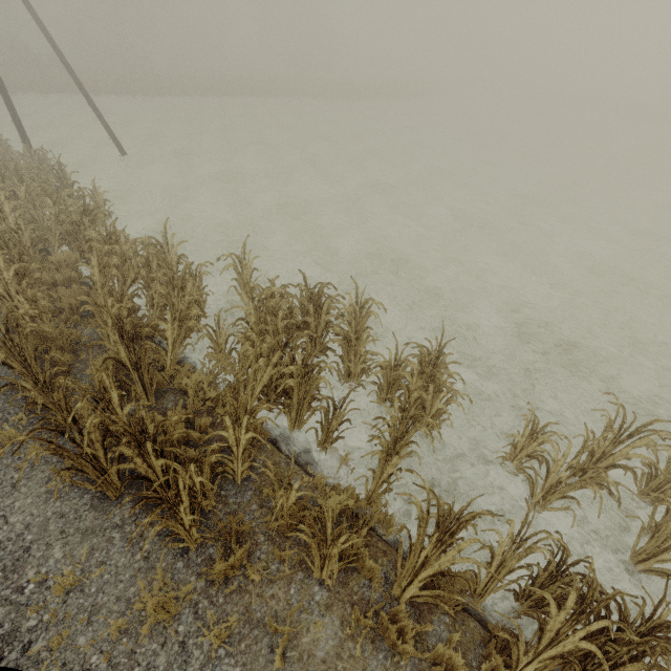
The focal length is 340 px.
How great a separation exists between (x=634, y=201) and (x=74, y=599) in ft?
85.8

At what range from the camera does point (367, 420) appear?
6219 millimetres

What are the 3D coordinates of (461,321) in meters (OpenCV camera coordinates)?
(3.34, -0.37, 8.88)

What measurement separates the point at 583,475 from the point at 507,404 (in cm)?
179

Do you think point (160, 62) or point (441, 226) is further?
point (160, 62)

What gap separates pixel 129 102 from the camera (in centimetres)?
3253

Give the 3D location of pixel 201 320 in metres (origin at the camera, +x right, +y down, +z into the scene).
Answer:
(-3.21, -0.36, 8.05)

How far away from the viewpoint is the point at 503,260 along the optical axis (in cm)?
1190

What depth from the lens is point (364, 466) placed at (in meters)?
5.52

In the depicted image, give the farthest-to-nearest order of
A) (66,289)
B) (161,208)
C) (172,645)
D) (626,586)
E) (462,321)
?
(161,208)
(462,321)
(66,289)
(626,586)
(172,645)

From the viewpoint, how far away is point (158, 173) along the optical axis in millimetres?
16922

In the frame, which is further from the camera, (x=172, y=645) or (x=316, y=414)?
(x=316, y=414)

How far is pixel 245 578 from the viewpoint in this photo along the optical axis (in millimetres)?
3871

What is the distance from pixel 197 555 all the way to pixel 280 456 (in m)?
1.62

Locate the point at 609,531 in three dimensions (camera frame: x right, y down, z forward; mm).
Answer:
(4083, 2912, 4996)

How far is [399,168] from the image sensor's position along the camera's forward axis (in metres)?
20.7

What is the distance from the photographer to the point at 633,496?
214 inches

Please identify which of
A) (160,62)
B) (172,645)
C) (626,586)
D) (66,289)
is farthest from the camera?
(160,62)

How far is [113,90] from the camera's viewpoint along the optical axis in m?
33.1

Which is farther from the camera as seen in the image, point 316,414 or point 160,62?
point 160,62
